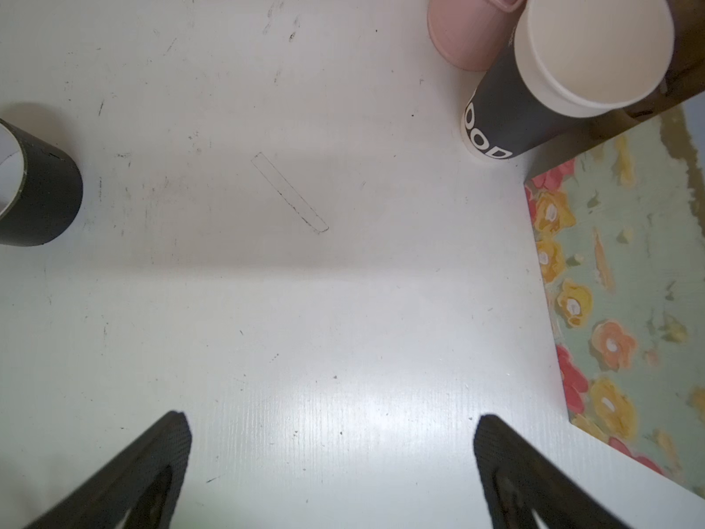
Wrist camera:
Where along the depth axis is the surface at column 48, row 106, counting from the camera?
It's 9.6 inches away.

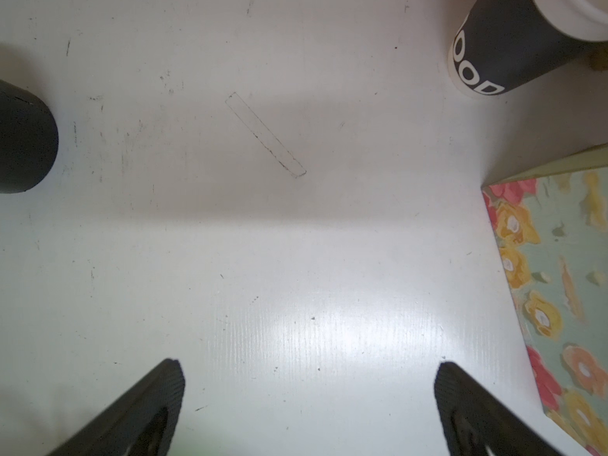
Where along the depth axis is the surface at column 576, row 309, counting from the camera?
It's 6.8 inches away.

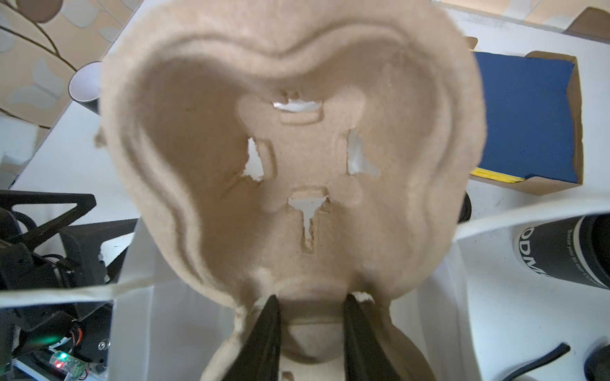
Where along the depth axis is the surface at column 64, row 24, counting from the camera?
It's 17.7 inches away.

